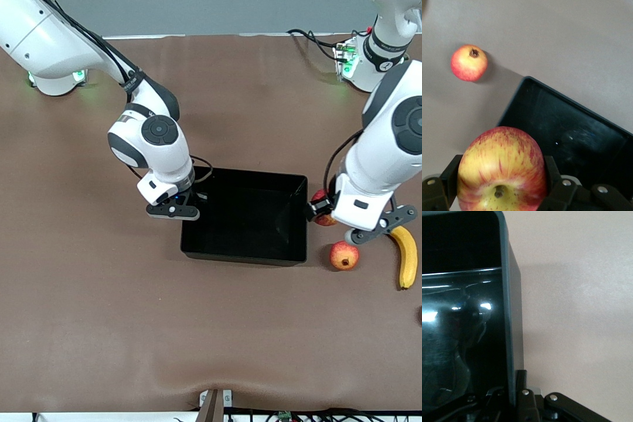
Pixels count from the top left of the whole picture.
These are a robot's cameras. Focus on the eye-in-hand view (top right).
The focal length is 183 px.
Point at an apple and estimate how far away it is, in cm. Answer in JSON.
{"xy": [501, 168], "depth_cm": 12.0}
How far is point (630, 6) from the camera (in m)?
0.406
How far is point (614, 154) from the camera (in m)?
0.481
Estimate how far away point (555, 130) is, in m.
0.470
